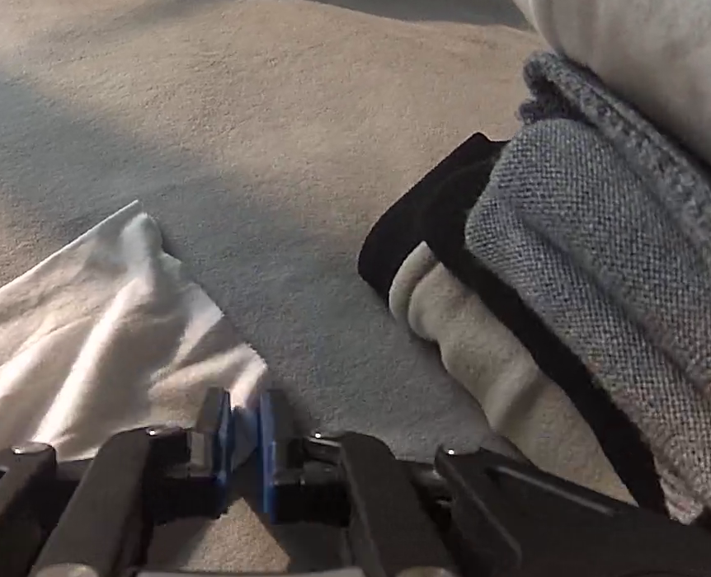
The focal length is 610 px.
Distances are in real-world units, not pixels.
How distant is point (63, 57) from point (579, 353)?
0.28 metres

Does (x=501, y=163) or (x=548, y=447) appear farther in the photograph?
(x=548, y=447)

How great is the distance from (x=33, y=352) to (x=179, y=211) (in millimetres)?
75

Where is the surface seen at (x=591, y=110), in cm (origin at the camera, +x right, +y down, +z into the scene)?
(4.5, -3.2, 10.6)

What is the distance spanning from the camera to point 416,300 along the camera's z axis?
177 millimetres

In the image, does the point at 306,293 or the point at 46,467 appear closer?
the point at 46,467

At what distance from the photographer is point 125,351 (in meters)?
0.17

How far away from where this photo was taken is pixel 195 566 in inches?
5.08

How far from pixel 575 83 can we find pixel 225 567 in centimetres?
12.8

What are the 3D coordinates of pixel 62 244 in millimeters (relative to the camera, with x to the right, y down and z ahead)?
(-101, -15, 195)

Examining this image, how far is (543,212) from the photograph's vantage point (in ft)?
0.38

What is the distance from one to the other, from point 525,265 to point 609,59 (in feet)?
0.15

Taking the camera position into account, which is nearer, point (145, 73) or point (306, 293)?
point (306, 293)

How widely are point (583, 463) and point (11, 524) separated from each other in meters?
0.13

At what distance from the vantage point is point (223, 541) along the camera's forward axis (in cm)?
13.3

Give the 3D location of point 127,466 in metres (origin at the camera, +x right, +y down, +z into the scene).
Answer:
(-0.033, 0.027, 0.083)

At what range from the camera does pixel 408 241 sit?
181mm

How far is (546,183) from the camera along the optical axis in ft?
0.37

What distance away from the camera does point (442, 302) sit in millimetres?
170

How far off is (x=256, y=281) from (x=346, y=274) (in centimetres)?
3.0

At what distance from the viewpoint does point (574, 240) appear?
4.30 inches

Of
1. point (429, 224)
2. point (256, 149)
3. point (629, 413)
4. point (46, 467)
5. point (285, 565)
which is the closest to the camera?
point (46, 467)

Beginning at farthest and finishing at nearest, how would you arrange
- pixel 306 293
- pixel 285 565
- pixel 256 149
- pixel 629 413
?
pixel 256 149
pixel 306 293
pixel 285 565
pixel 629 413
